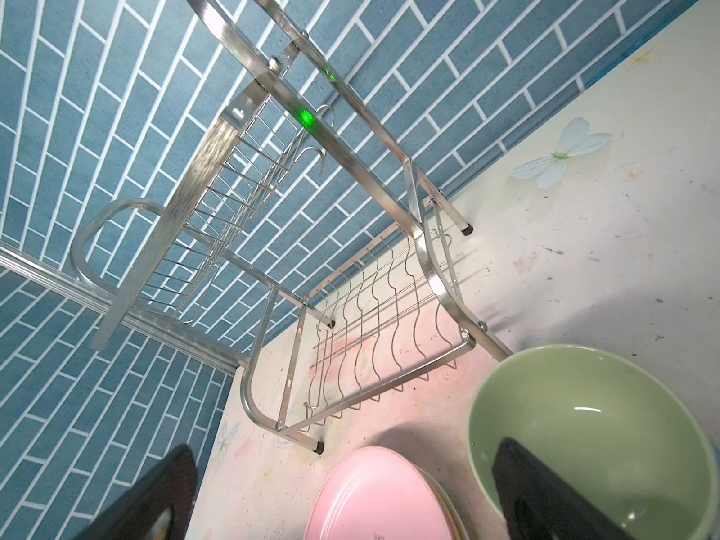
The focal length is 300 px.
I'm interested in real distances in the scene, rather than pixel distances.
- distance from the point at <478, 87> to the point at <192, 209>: 18.7 inches.
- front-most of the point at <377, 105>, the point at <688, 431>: The point at <688, 431>.
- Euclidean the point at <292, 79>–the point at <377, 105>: 5.6 inches.
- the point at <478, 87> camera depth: 19.9 inches.
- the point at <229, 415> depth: 30.2 inches.
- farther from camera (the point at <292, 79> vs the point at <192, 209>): The point at <292, 79>.
